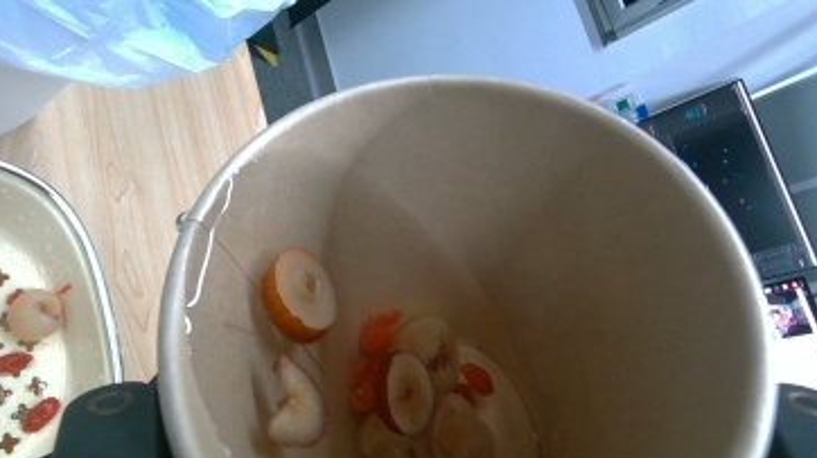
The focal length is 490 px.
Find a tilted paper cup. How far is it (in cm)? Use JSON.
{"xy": [461, 305], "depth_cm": 13.0}
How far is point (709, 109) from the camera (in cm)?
145.4
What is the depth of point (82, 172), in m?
0.35
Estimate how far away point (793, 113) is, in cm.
147.9
